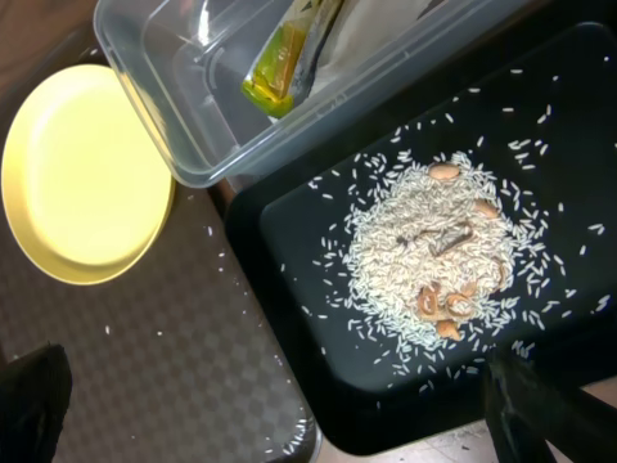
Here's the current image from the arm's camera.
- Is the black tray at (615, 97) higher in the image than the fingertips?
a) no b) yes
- b
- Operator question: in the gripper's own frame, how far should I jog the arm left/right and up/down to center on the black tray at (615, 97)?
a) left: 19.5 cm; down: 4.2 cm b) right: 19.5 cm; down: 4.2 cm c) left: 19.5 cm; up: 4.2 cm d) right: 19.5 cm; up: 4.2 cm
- d
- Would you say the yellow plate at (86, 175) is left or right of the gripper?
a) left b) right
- a
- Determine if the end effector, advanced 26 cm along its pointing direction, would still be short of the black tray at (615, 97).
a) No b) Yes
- a
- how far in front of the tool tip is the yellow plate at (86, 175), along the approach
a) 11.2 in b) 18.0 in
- a
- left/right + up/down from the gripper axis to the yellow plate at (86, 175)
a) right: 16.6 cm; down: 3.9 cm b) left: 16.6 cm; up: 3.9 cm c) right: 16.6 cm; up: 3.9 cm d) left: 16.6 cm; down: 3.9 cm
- d
